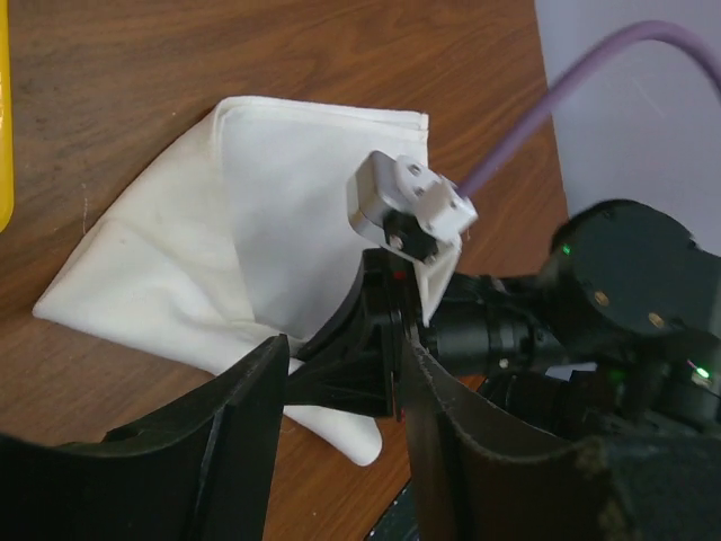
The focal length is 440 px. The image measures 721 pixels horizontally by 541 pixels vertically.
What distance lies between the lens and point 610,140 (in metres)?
0.584

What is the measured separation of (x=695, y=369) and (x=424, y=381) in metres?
0.197

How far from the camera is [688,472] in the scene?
31 mm

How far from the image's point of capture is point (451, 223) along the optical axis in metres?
0.185

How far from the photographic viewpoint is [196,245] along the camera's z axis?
25.4 centimetres

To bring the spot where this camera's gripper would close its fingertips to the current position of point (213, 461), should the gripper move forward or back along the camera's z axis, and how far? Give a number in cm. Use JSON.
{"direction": "back", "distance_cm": 7.6}

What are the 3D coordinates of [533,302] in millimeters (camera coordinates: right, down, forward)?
(90, 15, 238)

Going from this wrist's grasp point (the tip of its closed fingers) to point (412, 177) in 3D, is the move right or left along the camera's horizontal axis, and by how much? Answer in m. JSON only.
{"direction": "right", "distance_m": 0.028}

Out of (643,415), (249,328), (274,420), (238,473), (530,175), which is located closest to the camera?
(238,473)

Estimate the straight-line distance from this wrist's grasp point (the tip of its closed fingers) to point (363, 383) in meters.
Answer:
0.122

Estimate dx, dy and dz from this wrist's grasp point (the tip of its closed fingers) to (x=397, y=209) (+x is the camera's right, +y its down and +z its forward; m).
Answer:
(0.020, -0.051, 0.035)

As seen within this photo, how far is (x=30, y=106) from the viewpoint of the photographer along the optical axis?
0.199 m

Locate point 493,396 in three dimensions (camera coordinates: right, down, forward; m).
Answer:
(0.145, 0.140, 0.502)

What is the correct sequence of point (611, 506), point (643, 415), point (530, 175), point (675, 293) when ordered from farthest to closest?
1. point (530, 175)
2. point (643, 415)
3. point (675, 293)
4. point (611, 506)

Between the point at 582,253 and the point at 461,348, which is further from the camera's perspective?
the point at 461,348

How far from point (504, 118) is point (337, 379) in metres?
0.356

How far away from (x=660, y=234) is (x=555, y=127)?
499 millimetres

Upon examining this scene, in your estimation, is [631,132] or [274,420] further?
[631,132]

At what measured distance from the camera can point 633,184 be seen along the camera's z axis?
596 mm

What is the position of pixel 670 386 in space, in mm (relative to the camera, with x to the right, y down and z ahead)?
(158, 58, 227)

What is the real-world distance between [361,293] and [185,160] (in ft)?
0.402

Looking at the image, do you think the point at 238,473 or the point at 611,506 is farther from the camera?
the point at 238,473

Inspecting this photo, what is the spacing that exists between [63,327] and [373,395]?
17.0 cm

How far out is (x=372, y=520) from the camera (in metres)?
0.393

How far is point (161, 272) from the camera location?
23.6 centimetres

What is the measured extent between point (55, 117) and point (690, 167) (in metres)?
0.646

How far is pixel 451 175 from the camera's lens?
419mm
